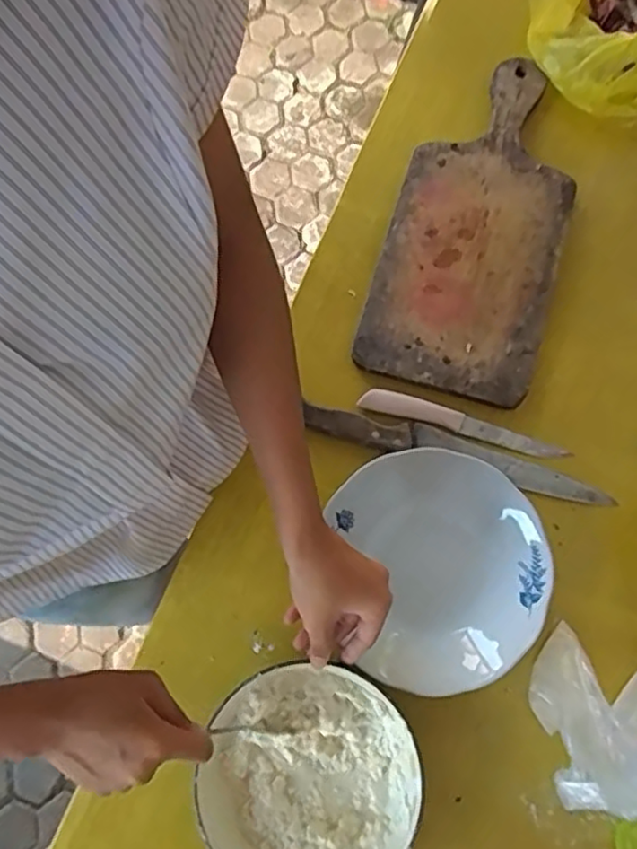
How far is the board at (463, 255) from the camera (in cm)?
65.3
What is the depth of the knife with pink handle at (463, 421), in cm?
61.4
